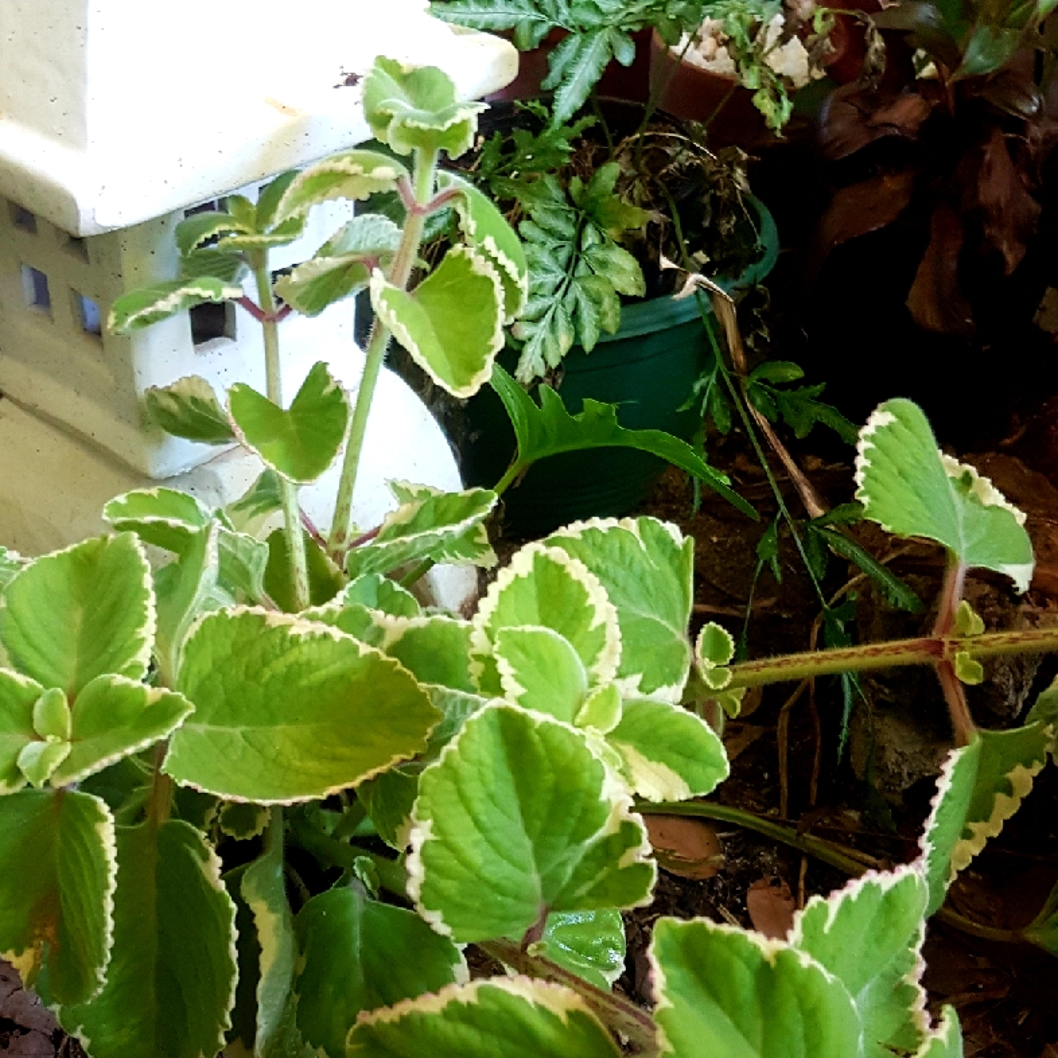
i need the depth for the green plastic pot at (621,381)
No need to be exact. Roughly 75 centimeters.
